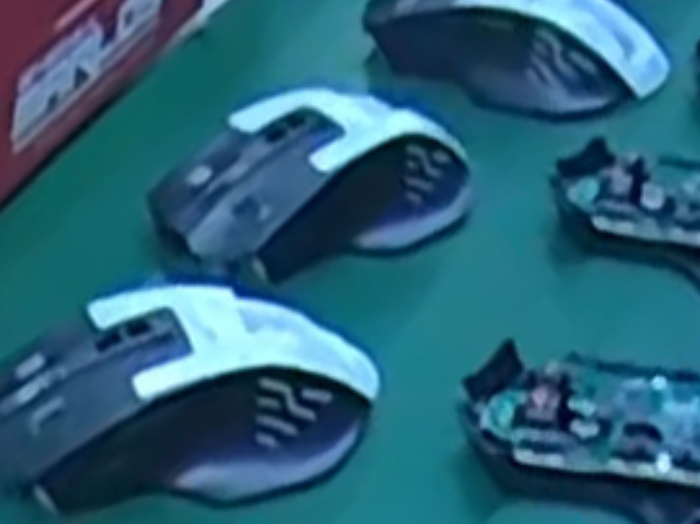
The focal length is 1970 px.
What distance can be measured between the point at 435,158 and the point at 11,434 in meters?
0.184

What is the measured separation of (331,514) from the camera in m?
0.546

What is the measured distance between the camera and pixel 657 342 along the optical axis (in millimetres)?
592

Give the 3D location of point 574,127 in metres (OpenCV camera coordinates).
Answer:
(0.081, -0.048, 0.704)

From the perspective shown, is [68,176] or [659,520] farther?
[68,176]

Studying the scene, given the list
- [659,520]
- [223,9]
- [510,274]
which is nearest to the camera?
[659,520]

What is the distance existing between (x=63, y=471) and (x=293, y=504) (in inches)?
2.51

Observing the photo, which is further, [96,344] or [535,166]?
[535,166]

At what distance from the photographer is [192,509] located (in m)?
0.539

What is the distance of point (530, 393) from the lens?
555 millimetres

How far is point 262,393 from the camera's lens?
0.544 m

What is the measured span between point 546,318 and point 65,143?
0.191 metres

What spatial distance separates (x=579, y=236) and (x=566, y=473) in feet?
0.414

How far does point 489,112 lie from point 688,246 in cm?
11.1

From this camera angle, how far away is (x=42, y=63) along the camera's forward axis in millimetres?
676

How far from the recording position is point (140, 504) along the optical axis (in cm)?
53.6

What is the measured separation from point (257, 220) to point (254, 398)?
3.89 inches

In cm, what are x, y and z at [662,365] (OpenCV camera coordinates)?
(9.3, 3.1, 58.0)

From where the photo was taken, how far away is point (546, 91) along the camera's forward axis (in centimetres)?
71.8

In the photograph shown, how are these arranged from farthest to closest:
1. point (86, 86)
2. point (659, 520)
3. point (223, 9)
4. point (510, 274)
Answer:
point (223, 9) → point (86, 86) → point (510, 274) → point (659, 520)

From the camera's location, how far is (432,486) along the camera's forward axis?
0.552 metres

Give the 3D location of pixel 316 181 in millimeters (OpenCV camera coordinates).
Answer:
(-11, -26, 629)

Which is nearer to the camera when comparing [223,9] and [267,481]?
[267,481]
